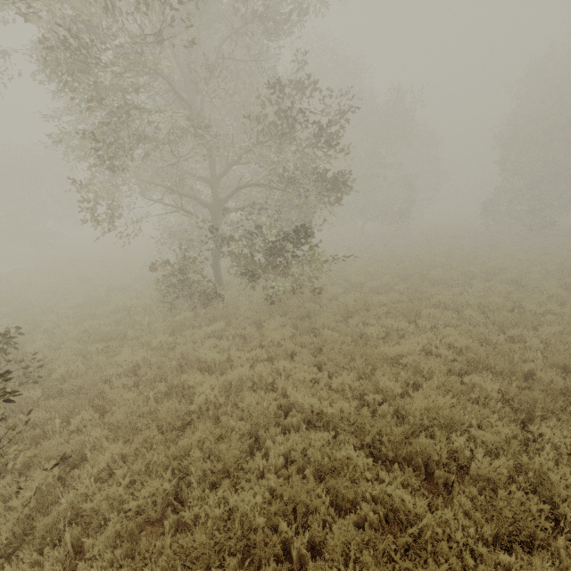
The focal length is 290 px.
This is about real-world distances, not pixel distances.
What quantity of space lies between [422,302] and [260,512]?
9.80 m

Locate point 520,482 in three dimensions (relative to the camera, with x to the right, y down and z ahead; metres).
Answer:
(3.42, 2.86, 4.15)

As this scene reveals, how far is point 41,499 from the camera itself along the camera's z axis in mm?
4270

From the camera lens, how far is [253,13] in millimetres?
10320

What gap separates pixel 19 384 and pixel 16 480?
349cm

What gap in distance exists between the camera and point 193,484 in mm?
4238

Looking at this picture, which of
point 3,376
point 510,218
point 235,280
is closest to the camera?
point 3,376

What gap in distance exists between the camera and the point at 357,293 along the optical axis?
12906mm

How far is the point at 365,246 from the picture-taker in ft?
79.9

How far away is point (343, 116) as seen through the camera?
1045 centimetres

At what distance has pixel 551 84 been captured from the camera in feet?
90.0

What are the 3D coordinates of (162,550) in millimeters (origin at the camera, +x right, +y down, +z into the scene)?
(-1453, 3143, 3381)

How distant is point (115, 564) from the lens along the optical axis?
3.22m

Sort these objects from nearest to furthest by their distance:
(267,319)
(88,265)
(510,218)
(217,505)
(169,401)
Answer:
(217,505) → (169,401) → (267,319) → (88,265) → (510,218)

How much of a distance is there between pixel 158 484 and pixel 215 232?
1094 centimetres

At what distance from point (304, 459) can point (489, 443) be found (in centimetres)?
302

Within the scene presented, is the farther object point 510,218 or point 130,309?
point 510,218

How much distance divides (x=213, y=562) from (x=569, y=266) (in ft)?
66.9

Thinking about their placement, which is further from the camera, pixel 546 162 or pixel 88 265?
pixel 546 162

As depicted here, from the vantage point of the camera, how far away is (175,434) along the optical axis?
5.22 metres

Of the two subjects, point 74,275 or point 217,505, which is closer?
point 217,505

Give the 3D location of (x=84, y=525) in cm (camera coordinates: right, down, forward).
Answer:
(-290, 347, 412)
